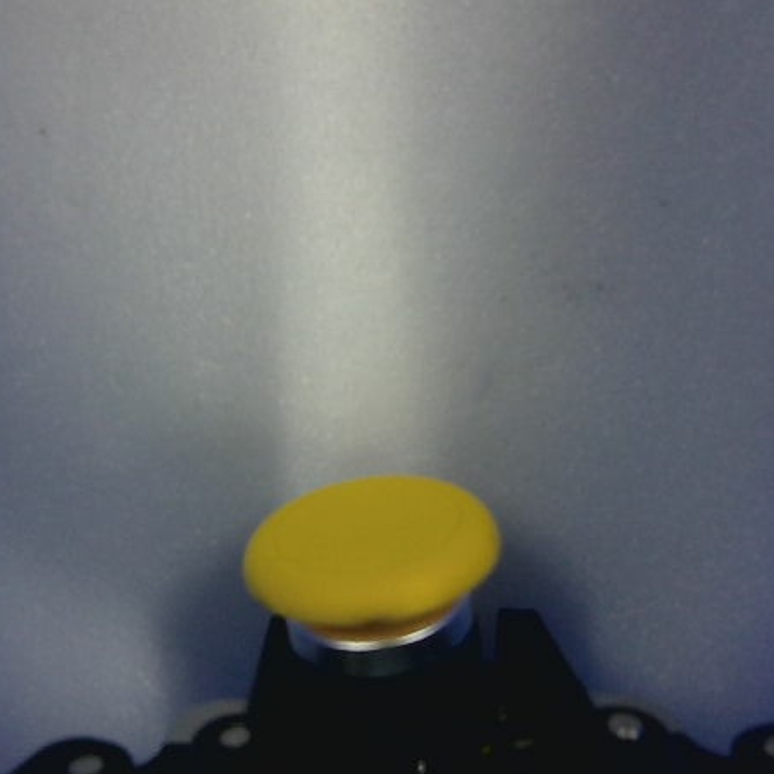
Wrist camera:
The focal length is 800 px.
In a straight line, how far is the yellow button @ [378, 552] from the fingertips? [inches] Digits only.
1.8

